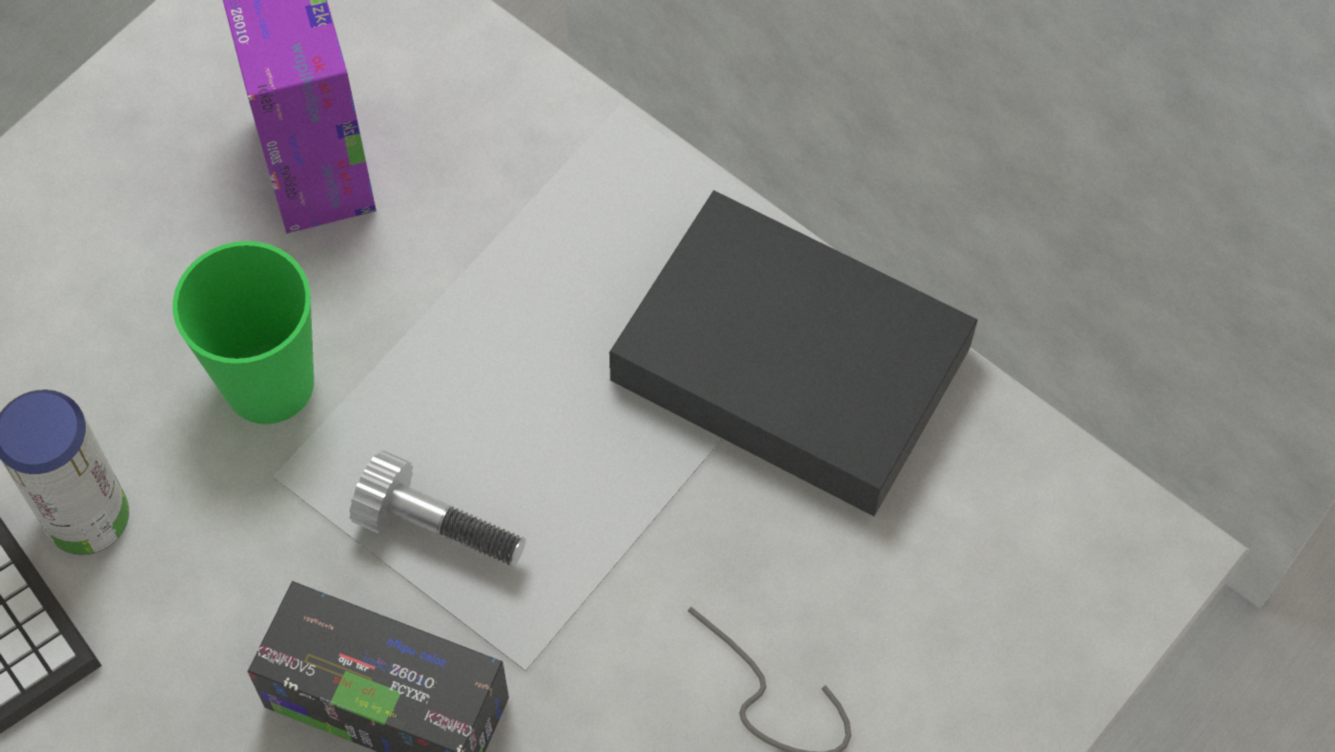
As far as I can tell, the bolt near (397, 498) is 1.43 m from the camera.
In camera coordinates, the can near (62, 471) has a depth of 1.34 m.
The estimated depth of the cup near (247, 322) from the camera is 1.48 m.
From the lens, the box near (376, 678) is about 1.34 m away.
Of the spot at pixel (1241, 469) and the spot at pixel (1101, 508), the one sitting further away is the spot at pixel (1241, 469).
Comparing the spot at pixel (979, 305) with the spot at pixel (699, 404), the nearer to the camera is the spot at pixel (699, 404).
The camera is separated from the spot at pixel (353, 637) by 1.35 m.
In camera coordinates, the spot at pixel (1044, 519) has a depth of 1.46 m.
